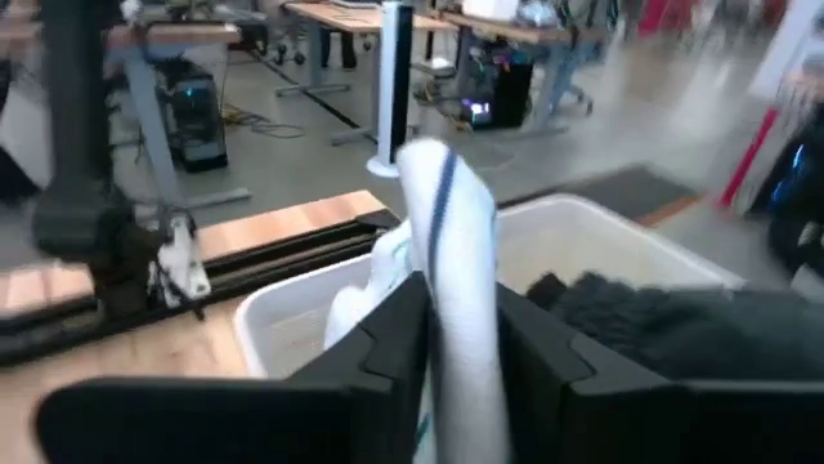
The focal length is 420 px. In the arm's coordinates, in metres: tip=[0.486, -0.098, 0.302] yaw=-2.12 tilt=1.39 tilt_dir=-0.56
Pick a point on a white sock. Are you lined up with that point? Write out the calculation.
White sock: pixel (449, 232)
Spot straight below the gripper: (452, 304)
Gap right in the picture ≈ -0.003 m
Gap up in the picture ≈ -0.004 m
Picture right, in the arm's axes = (cos(yaw), sin(yaw)) = (cos(-2.12), sin(-2.12)) = (-0.522, -0.853)
Picture up, in the arm's axes = (-sin(yaw), cos(yaw)) = (0.853, -0.522)
Move = gap right * picture right + gap up * picture up = -0.003 * (-0.522, -0.853) + (-0.004) * (0.853, -0.522) = (-0.002, 0.005) m
Target = tip + move = (0.486, -0.098) + (-0.002, 0.005) = (0.484, -0.093) m
Distance to move = sqrt((-0.002)^2 + 0.005^2) = 0.005 m
Lined up (within 0.02 m)? 0.005 < 0.02, so yes
